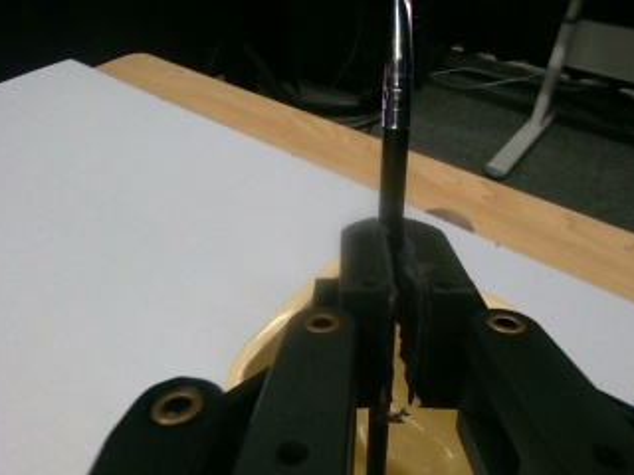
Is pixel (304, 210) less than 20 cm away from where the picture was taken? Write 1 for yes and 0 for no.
0
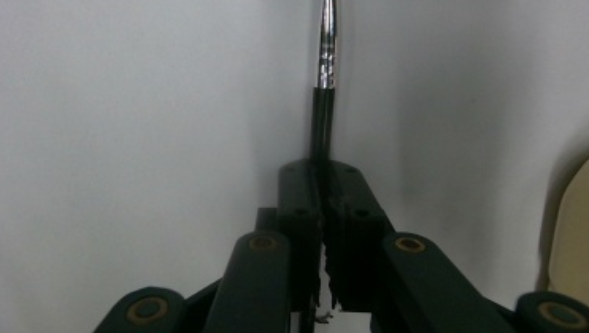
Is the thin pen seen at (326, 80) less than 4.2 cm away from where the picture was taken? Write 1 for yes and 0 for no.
0
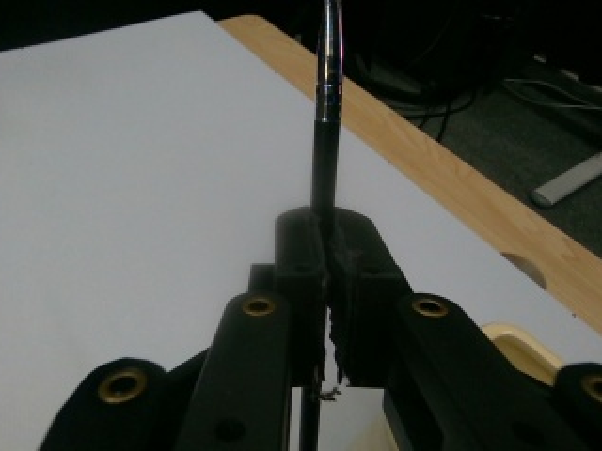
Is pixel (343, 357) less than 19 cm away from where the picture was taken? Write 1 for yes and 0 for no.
1
